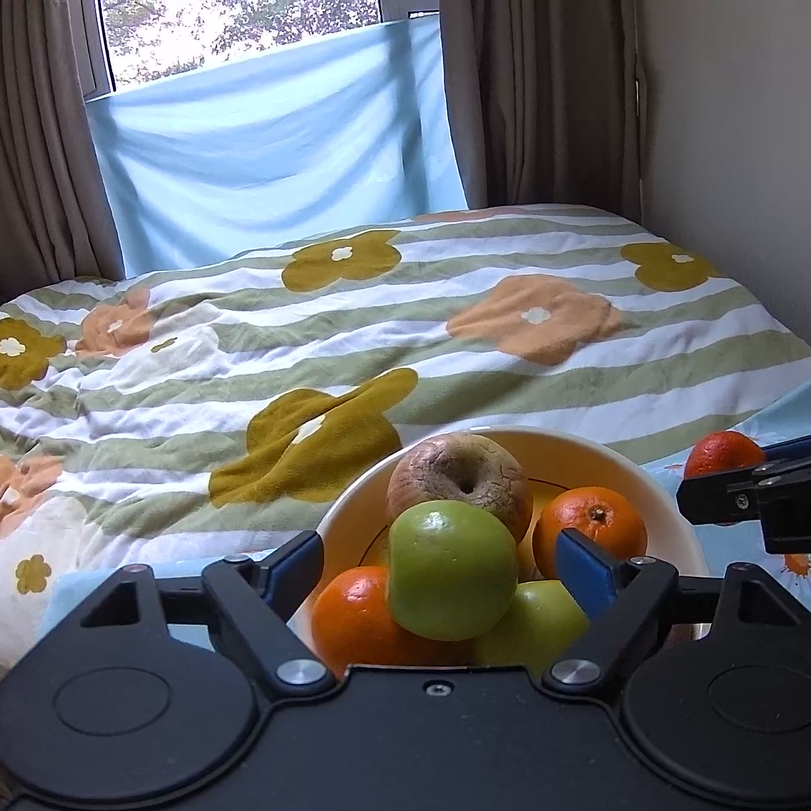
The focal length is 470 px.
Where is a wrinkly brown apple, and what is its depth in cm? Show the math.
Location: (460, 476)
Edge pixels: (391, 473), (531, 494)
Apparent size = √((531 - 391)² + (494 - 473)²) = 142 px
Real size ≈ 6.6 cm
Distance from the camera = focal length · real size / apparent size = 470 · 6.6 / 142 = 21.8 cm
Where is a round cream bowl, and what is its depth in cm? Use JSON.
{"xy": [577, 452], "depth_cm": 25.7}
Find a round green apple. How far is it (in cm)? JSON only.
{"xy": [450, 571], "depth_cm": 14.9}
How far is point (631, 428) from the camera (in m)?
0.546
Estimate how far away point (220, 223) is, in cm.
123.0
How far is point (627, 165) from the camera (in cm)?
112.1
